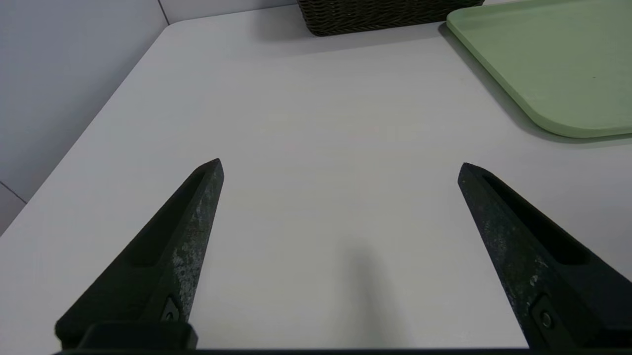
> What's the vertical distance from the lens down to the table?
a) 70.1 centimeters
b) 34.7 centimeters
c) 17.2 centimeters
c) 17.2 centimeters
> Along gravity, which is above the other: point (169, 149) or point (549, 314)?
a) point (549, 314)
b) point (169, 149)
a) point (549, 314)
